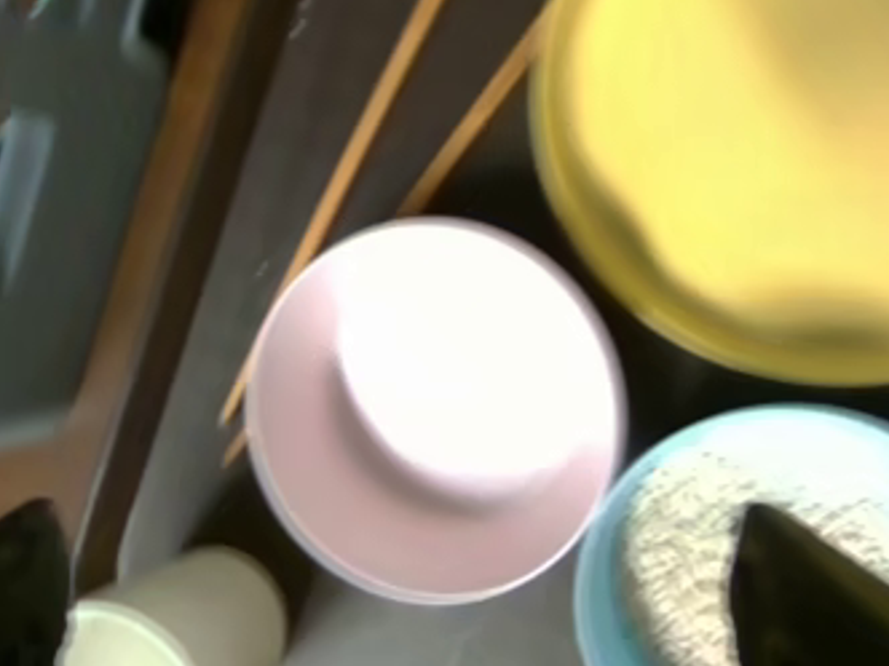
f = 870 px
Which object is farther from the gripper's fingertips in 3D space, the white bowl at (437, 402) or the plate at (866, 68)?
the plate
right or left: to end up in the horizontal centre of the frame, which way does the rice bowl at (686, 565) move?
left
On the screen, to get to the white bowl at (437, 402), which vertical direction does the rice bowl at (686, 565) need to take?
up
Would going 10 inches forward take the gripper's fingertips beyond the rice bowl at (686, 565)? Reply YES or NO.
YES
